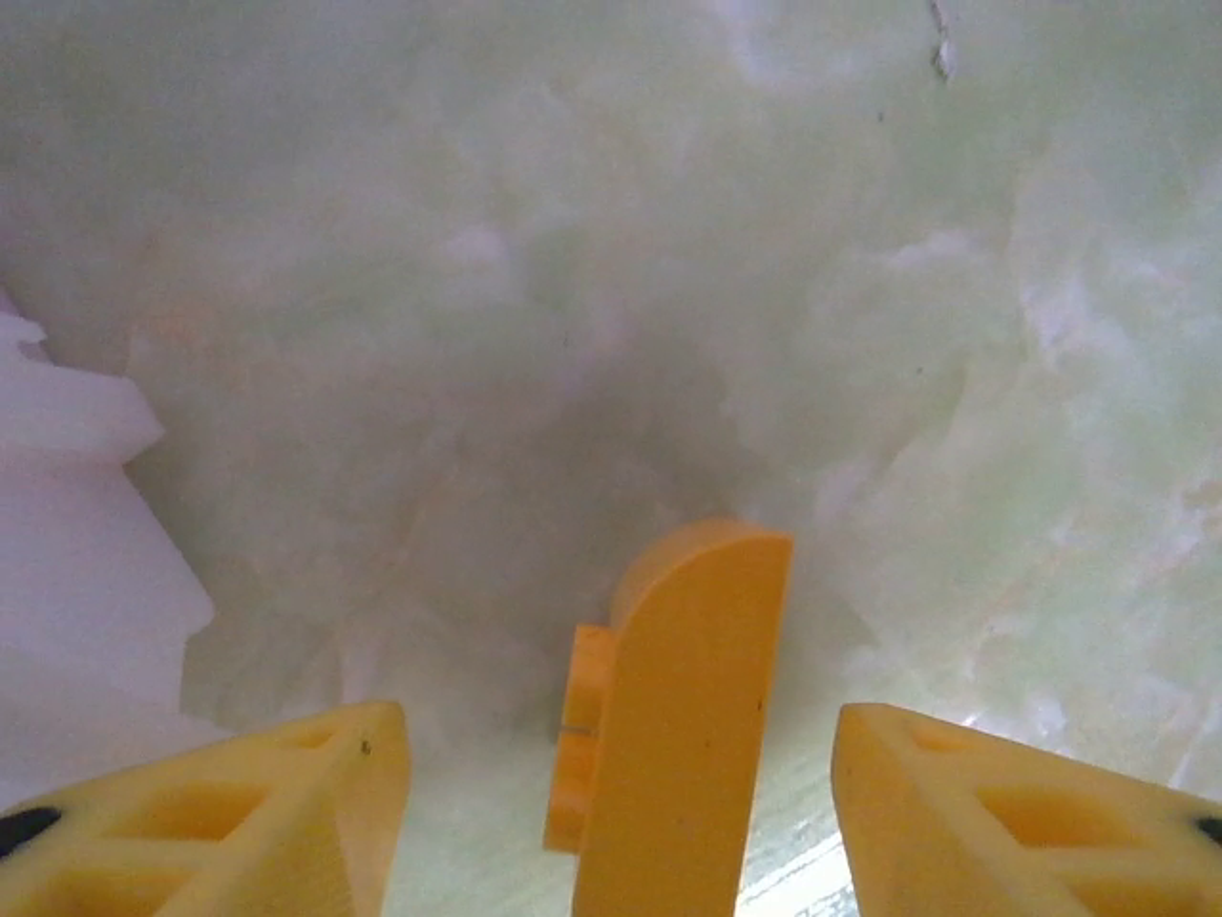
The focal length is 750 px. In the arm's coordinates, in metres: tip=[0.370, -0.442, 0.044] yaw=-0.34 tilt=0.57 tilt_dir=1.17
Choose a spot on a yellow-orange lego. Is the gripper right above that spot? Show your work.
Yellow-orange lego: pixel (690, 707)
Spot straight below the gripper: (619, 692)
Error right in the image ~ 0.009 m
Error up in the image ~ 0.000 m
Image right, in the arm's axes = (cos(yaw), sin(yaw)) = (cos(-0.34), sin(-0.34)) = (0.943, -0.333)
Image up, in the arm's axes = (-sin(yaw), cos(yaw)) = (0.333, 0.943)
Move = error right * image right + error up * image up = 0.009 * (0.943, -0.333) + 0.000 * (0.333, 0.943) = (0.008, -0.003) m
Goal = tip + move = (0.370, -0.442) + (0.008, -0.003) = (0.378, -0.445) m
Distance to move = sqrt(0.008**2 + (-0.003)**2) = 0.009 m
Lined up (within 0.02 m)? 0.009 < 0.02, so yes
